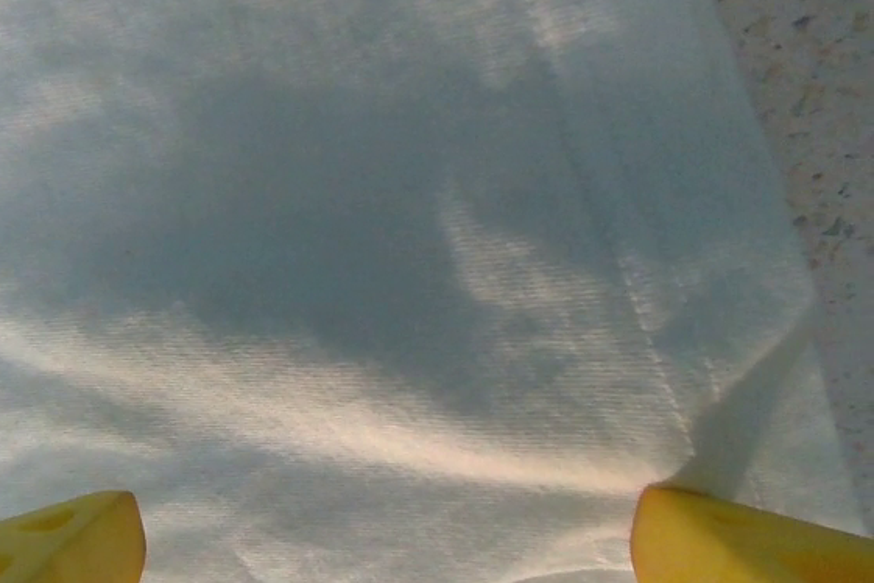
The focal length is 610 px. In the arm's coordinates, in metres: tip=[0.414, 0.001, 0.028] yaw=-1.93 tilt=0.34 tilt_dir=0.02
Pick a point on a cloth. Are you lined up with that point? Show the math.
Cloth: at (355, 239)
Going straight down, the gripper lands at: (395, 487)
Offset right in the picture ≈ -0.005 m
Offset up in the picture ≈ 0.043 m
Picture right, in the arm's axes = (cos(yaw), sin(yaw)) = (cos(-1.93), sin(-1.93)) = (-0.352, -0.936)
Picture up, in the arm's axes = (-sin(yaw), cos(yaw)) = (0.936, -0.352)
Move = offset right × picture right + offset up × picture up = -0.005 × (-0.352, -0.936) + 0.043 × (0.936, -0.352) = (0.042, -0.010) m
New position = tip + move = (0.414, 0.001) + (0.042, -0.010) = (0.456, -0.009) m
Length of the move = √(0.042² + (-0.010)²) = 0.043 m
Lined up (within 0.02 m)? 0.043 ≥ 0.02, so no
